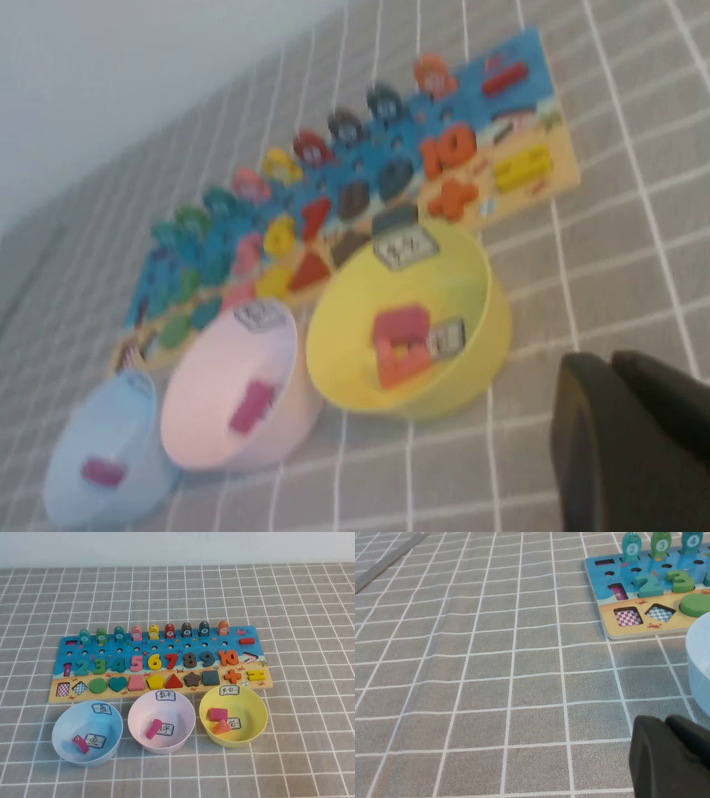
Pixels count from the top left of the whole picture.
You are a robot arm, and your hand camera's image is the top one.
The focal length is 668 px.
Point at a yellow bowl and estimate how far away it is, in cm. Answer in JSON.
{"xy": [478, 332], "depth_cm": 31.1}
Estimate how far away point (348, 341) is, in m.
0.405
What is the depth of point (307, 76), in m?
0.717
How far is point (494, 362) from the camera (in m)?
0.337
